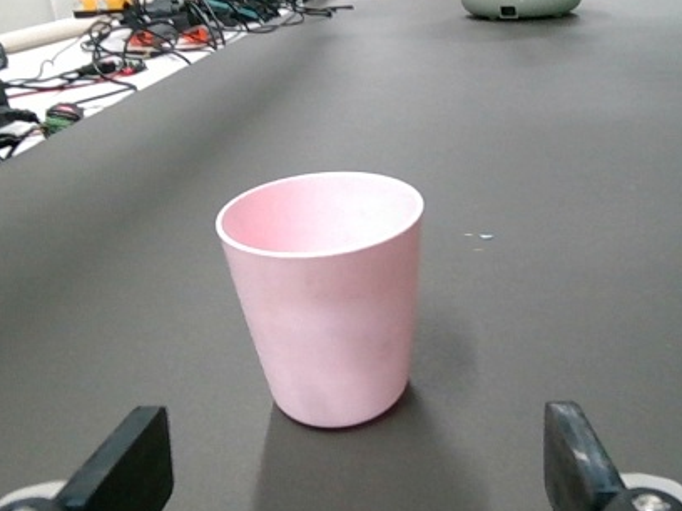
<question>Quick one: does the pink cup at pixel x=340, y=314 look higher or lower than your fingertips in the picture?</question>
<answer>higher</answer>
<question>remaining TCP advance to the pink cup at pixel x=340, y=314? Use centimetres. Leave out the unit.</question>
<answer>6.1</answer>
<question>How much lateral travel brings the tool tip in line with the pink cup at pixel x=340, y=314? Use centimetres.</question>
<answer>left 1.1</answer>
